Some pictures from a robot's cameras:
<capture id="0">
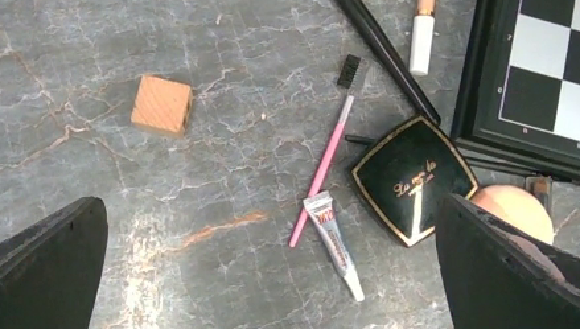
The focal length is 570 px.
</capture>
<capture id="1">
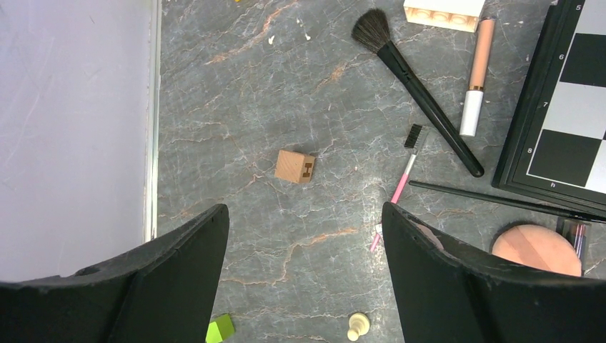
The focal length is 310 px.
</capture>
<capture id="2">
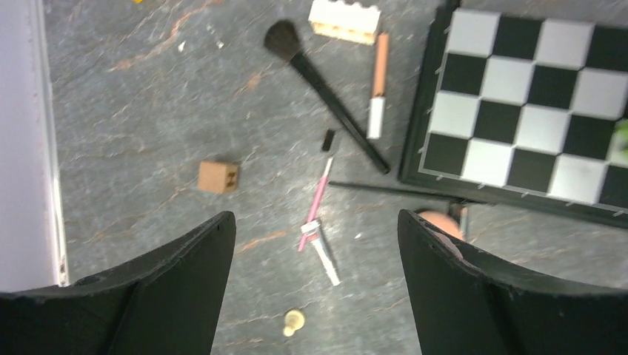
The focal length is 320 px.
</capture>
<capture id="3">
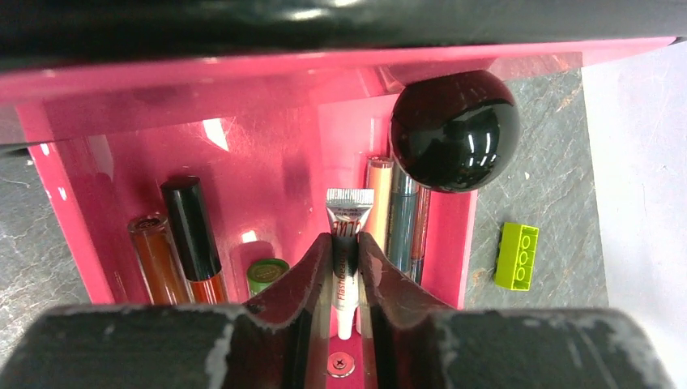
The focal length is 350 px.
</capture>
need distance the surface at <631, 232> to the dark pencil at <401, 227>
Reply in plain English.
Looks like 18.6 inches.
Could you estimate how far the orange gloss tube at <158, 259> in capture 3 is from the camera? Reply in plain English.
I'd estimate 4.9 inches.
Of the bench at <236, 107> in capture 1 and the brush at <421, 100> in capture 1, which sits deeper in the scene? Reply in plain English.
The bench is further away.
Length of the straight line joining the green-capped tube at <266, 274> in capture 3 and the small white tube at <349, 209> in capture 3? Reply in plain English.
About 2.2 inches apart.
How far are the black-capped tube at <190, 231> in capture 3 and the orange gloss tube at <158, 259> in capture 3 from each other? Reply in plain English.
About 0.6 inches, straight-line.
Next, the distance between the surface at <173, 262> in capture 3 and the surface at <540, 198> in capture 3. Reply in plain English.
~15.2 inches
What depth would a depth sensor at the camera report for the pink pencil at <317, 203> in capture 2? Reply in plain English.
It's about 13.3 inches away.
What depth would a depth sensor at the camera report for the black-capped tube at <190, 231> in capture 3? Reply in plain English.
About 5.1 inches from the camera.
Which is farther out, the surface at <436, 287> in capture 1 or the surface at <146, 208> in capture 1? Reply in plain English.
That would be the surface at <146, 208> in capture 1.
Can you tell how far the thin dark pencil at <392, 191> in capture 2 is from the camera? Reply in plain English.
12.8 inches, roughly.
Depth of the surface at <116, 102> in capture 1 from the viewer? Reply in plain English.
The surface at <116, 102> in capture 1 sits about 18.4 inches away.
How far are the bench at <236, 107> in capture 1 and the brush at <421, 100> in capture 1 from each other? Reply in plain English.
Best guess: 8.6 inches.
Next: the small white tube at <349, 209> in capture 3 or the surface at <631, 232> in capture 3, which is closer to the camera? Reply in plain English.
The nearer one is the small white tube at <349, 209> in capture 3.
